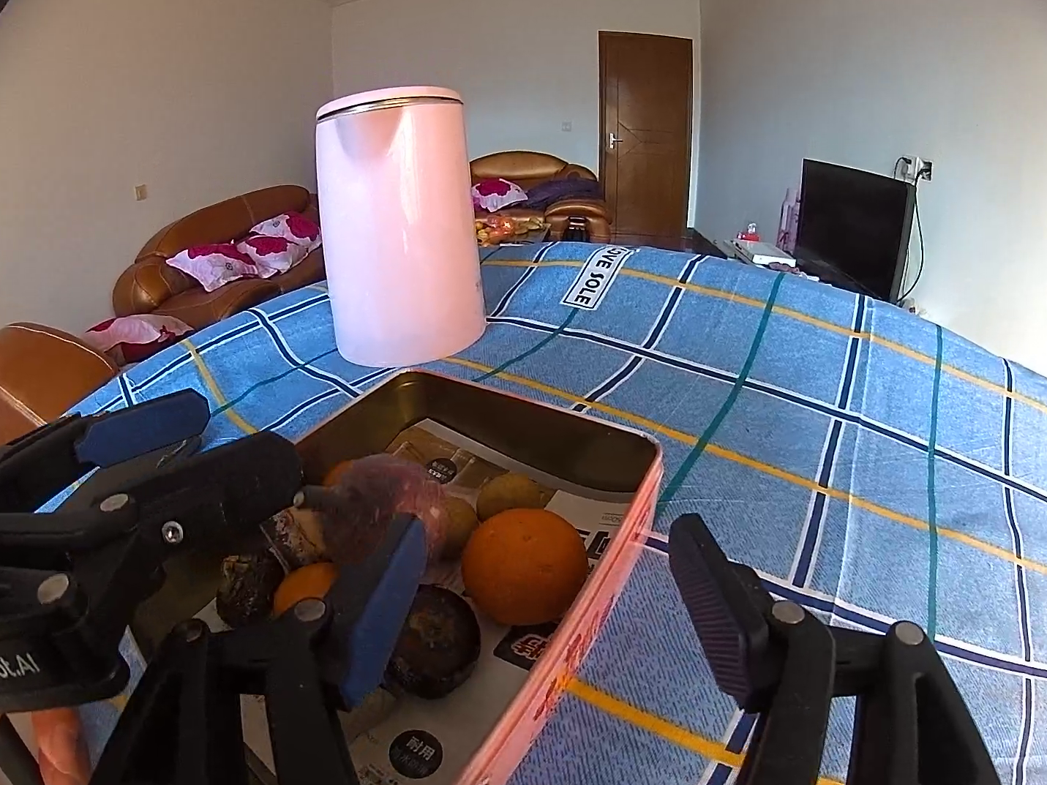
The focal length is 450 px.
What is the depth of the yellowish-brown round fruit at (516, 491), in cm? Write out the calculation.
Actual size ≈ 2.8 cm
Edges: (476, 501), (539, 487)
Size in the image = √((539 - 476)² + (501 - 487)²) = 65 px
Depth = focal length × actual size / size in the image = 450 × 2.8 / 65 = 19.4 cm
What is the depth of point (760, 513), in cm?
20.3
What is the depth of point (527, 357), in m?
0.35
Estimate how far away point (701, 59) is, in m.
3.10
